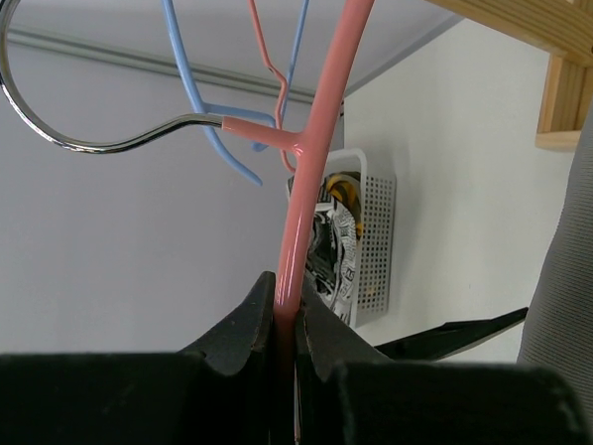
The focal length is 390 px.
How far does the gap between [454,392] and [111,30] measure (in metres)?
0.85

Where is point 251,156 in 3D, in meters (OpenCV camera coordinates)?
(-0.106, -0.155, 0.912)

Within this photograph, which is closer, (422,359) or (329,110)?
(329,110)

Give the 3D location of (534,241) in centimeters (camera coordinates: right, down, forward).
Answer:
(30.7, 2.5, 49.7)

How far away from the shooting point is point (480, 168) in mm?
579

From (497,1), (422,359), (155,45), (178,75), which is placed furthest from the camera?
(178,75)

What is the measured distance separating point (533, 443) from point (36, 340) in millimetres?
859

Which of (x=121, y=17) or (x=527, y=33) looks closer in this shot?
(x=527, y=33)

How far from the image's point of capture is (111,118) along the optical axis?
78.3cm

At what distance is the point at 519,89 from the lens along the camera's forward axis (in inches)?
20.88

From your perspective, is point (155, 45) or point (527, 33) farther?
point (155, 45)

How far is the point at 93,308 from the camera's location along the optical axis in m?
0.75

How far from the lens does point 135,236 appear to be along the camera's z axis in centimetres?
79.0

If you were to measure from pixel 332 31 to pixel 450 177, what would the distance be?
346 millimetres

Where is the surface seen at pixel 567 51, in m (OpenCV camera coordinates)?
(0.290, -0.183, 0.412)

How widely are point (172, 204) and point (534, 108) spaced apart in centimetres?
67.0

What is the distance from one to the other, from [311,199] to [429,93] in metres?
0.67

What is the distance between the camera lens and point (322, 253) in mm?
723

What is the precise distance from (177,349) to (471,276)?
1.939 feet

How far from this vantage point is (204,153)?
2.833 ft

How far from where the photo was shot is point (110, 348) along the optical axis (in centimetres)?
75.6

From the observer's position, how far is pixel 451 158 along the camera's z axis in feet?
2.07

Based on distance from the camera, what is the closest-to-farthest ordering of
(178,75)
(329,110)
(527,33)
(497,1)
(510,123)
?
1. (329,110)
2. (497,1)
3. (527,33)
4. (510,123)
5. (178,75)
